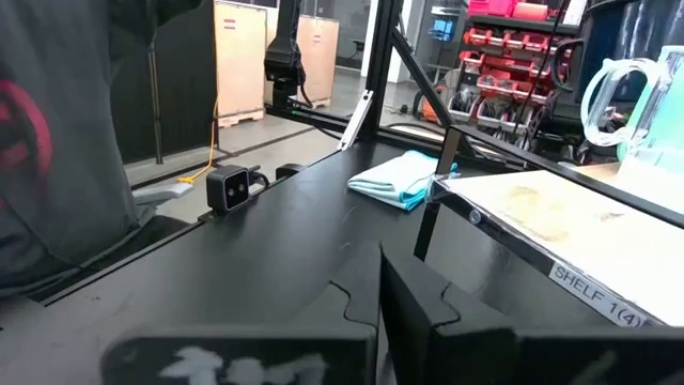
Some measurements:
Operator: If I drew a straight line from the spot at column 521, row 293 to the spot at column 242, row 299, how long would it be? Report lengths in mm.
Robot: 280 mm
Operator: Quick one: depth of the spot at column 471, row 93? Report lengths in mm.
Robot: 2278 mm
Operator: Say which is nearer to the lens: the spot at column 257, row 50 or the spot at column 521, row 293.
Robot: the spot at column 521, row 293
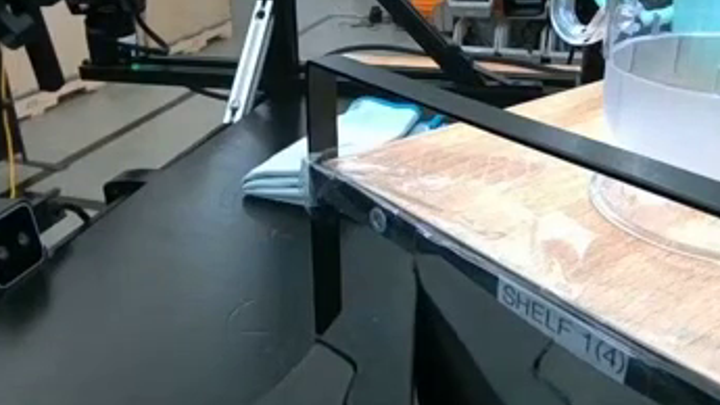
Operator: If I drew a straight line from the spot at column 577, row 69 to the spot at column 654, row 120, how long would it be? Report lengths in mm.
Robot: 585 mm
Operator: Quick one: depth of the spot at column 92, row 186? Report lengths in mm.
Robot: 2439 mm
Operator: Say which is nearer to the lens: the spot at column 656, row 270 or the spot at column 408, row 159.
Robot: the spot at column 656, row 270
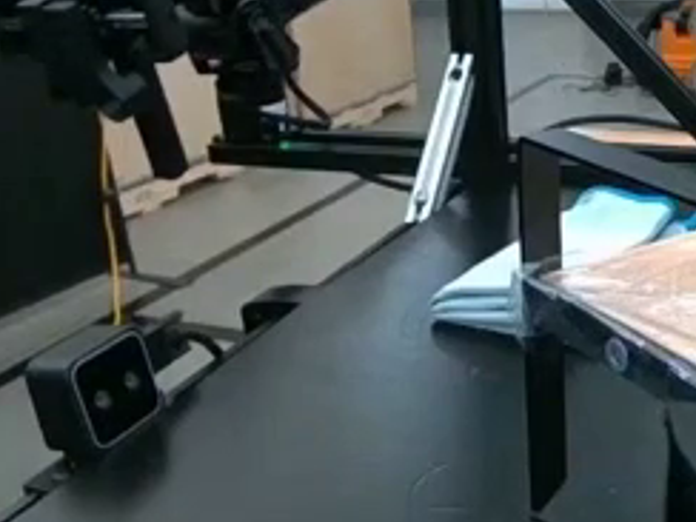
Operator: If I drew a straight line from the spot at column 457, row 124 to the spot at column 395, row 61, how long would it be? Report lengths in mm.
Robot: 2988 mm
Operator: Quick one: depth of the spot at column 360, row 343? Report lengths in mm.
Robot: 524 mm
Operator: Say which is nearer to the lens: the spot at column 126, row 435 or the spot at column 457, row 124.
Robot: the spot at column 126, row 435
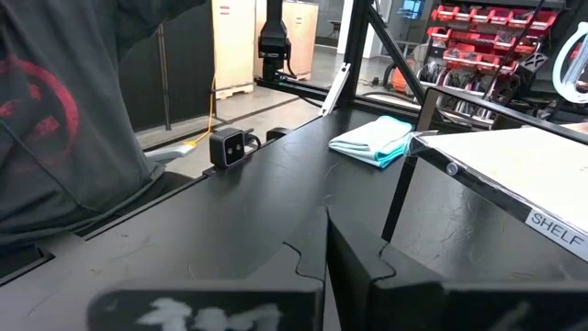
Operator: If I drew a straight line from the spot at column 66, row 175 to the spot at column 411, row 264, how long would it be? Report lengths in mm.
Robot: 420 mm
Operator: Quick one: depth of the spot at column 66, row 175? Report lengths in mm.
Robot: 355 mm
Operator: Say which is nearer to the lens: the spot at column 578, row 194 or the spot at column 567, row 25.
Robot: the spot at column 578, row 194
